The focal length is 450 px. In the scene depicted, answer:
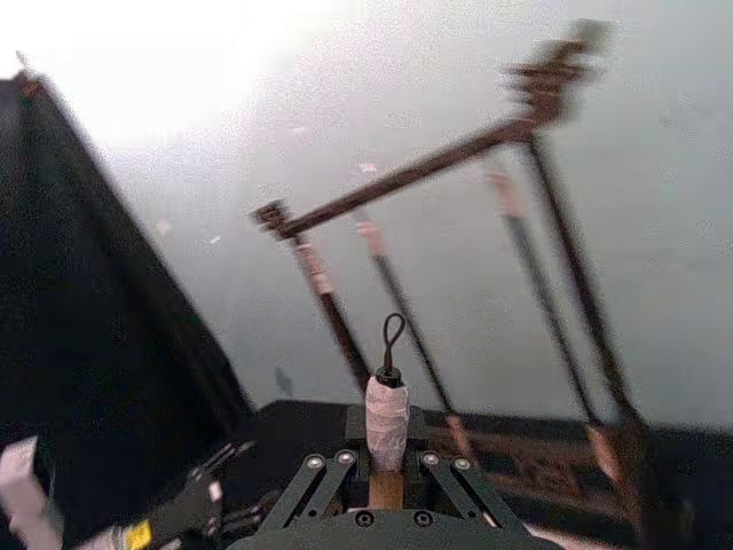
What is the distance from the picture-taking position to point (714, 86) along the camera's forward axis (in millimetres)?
318

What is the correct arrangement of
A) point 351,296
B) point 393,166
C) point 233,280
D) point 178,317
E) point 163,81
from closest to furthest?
point 393,166 → point 351,296 → point 163,81 → point 233,280 → point 178,317

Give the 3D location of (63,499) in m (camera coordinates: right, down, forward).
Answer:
(-0.593, 0.442, 0.883)

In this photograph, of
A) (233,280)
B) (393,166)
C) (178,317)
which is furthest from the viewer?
(178,317)

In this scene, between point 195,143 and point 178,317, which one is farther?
point 178,317

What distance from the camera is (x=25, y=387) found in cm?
87.5

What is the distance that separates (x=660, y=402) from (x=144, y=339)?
39.22 inches

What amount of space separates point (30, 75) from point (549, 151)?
1124 mm

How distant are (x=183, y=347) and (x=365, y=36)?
2.728ft

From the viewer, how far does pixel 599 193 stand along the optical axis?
1.306 ft

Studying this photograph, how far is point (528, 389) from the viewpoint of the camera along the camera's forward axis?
552 mm

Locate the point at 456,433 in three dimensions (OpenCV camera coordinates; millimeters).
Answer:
(80, 138, 391)

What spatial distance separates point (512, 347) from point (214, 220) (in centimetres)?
57.7

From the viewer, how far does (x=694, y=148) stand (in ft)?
1.117

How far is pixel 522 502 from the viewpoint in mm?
442

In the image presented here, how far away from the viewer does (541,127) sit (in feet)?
0.822

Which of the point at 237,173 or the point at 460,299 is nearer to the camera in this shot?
the point at 460,299

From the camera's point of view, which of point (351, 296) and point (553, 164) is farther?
point (351, 296)

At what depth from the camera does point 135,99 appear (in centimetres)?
82.0

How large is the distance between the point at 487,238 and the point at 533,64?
27.1 centimetres

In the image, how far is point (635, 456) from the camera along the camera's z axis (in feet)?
0.961

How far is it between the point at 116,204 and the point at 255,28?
657mm

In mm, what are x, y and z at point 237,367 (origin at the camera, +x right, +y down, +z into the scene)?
(-305, 222, 1089)
